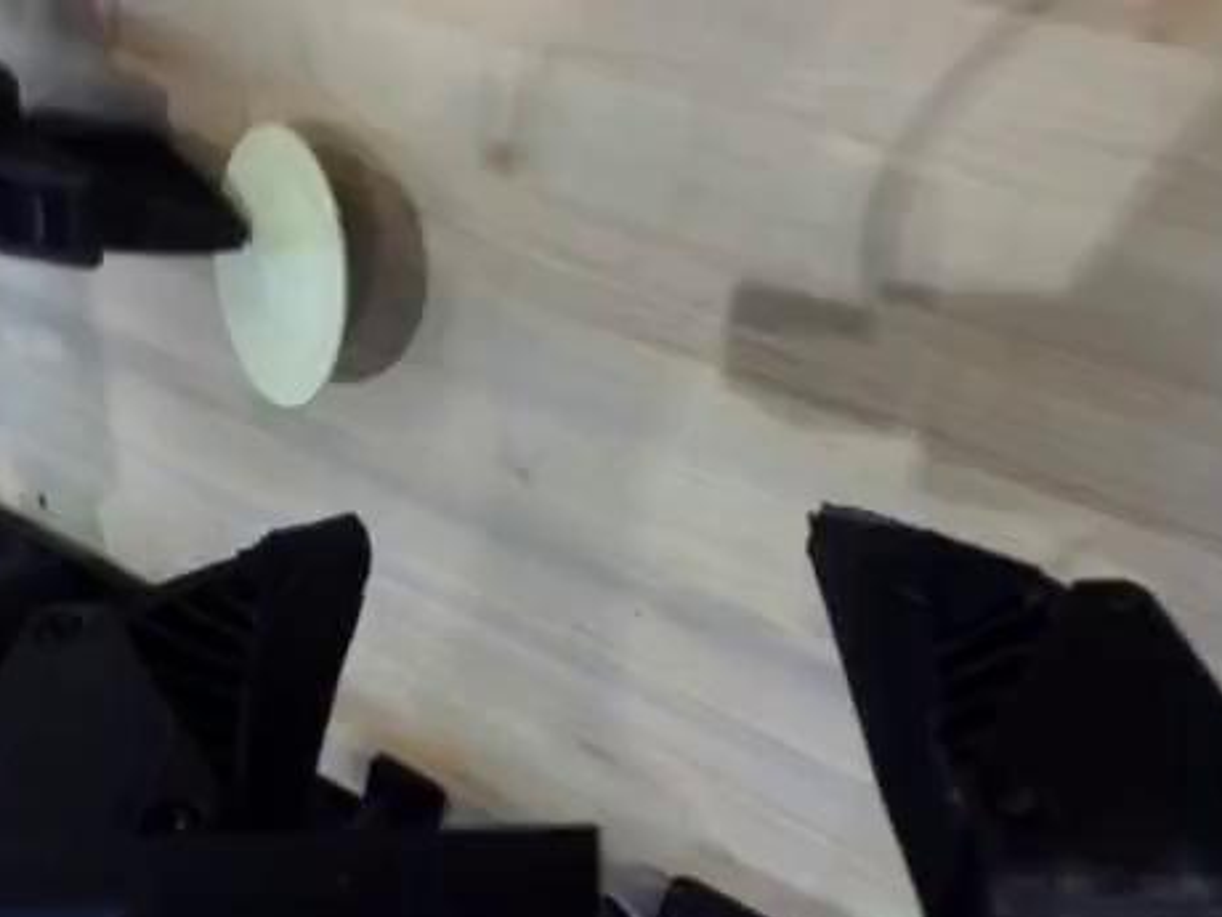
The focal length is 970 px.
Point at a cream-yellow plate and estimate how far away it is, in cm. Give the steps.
Location: (285, 275)
Endpoints: (281, 126), (281, 402)
Size in pixels = 402 - 126 = 276 px
True size ~ 11.4 cm
Depth = focal length * true size / size in pixels = 970 * 11.4 / 276 = 40.1 cm
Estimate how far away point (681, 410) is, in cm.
37.3
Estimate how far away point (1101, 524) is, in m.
0.321
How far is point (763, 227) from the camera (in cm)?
33.6
